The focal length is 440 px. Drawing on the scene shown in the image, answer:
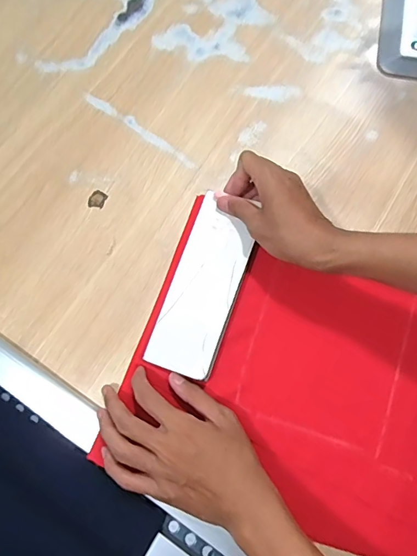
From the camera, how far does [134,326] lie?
1.615ft

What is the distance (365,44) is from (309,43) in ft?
0.24

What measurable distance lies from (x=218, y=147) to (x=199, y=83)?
3.99 inches

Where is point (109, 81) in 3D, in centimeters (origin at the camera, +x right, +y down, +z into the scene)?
(-13.0, -25.9, 57.5)

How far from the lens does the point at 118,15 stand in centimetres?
60.7

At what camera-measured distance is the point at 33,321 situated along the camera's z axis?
0.49 meters

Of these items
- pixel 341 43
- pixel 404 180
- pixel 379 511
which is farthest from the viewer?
pixel 341 43

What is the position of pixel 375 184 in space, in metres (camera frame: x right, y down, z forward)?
(0.200, -0.112, 0.525)

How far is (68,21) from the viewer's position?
60.4 centimetres

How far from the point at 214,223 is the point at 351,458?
0.29 meters

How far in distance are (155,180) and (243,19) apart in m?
0.28

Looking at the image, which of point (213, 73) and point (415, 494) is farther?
point (213, 73)

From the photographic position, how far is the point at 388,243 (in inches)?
15.20

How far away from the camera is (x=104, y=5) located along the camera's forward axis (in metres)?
0.61

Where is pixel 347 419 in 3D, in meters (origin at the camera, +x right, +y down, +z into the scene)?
(0.146, 0.149, 0.459)

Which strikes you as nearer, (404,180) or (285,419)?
(285,419)

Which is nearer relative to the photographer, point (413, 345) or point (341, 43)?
point (413, 345)

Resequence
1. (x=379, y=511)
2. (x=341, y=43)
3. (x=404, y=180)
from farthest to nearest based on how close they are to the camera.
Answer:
(x=341, y=43)
(x=404, y=180)
(x=379, y=511)

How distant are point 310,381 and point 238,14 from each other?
1.654ft

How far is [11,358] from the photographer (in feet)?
1.54

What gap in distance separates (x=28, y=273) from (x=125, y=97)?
0.854 feet

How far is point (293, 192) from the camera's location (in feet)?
1.43

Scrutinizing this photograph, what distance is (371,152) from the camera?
535 mm
